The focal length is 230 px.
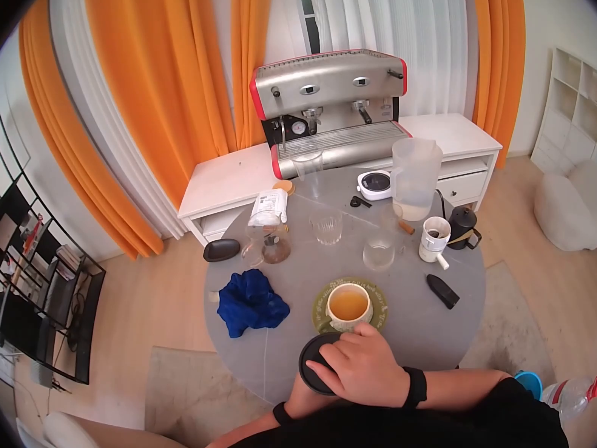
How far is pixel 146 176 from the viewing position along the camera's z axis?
119.6 centimetres

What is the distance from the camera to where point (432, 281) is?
467 millimetres

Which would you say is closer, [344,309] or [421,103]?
[344,309]

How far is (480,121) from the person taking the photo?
1101 millimetres

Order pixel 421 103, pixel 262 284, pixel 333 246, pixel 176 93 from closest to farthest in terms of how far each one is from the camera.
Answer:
pixel 262 284 → pixel 333 246 → pixel 176 93 → pixel 421 103

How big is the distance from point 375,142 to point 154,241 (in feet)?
5.577

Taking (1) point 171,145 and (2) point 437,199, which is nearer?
(2) point 437,199

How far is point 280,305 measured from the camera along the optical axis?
1.725 ft

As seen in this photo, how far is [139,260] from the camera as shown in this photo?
61.88 inches

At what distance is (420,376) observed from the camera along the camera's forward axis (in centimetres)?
21.8

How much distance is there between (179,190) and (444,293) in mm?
1380

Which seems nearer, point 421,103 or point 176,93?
point 176,93

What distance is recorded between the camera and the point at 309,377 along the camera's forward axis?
26.2cm

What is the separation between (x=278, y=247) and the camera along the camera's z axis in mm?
638

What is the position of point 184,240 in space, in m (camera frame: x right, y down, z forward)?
(-0.908, 0.130, 1.706)

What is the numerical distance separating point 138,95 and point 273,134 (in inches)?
29.93

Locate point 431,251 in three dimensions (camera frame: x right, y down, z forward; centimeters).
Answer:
(30.7, 6.3, 47.7)

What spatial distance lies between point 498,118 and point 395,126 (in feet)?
3.238

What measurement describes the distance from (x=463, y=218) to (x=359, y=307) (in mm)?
332

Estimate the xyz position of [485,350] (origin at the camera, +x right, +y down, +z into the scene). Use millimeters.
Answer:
(878, 599, 711)

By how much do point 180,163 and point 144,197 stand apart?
45.4 centimetres

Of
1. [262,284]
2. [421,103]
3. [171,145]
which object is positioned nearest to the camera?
[262,284]

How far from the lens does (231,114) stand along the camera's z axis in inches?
45.46
